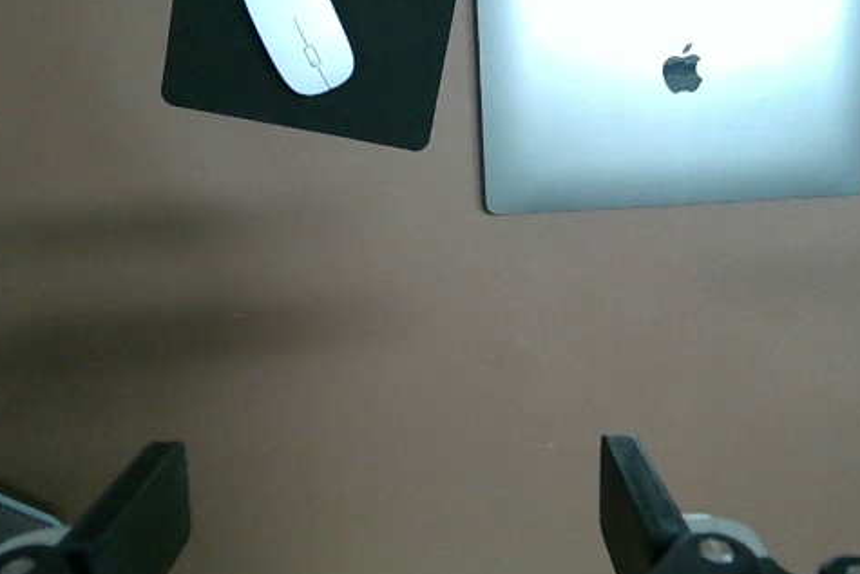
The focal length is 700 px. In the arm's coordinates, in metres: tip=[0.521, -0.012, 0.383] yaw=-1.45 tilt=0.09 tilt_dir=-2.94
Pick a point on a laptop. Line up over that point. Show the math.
Laptop: pixel (672, 64)
Where the gripper would land: (424, 179)
Gap right in the image: about 0.189 m
Gap up in the image: about 0.085 m
Image right, in the arm's axes = (cos(yaw), sin(yaw)) = (cos(-1.45), sin(-1.45)) = (0.121, -0.993)
Image up, in the arm's axes = (-sin(yaw), cos(yaw)) = (0.993, 0.121)
Move = gap right * image right + gap up * image up = 0.189 * (0.121, -0.993) + 0.085 * (0.993, 0.121) = (0.107, -0.177) m
New position = tip + move = (0.521, -0.012) + (0.107, -0.177) = (0.628, -0.189) m
Length of the move = sqrt(0.107^2 + (-0.177)^2) = 0.207 m
Lined up already (within 0.02 m)? 0.207 >= 0.02, so no
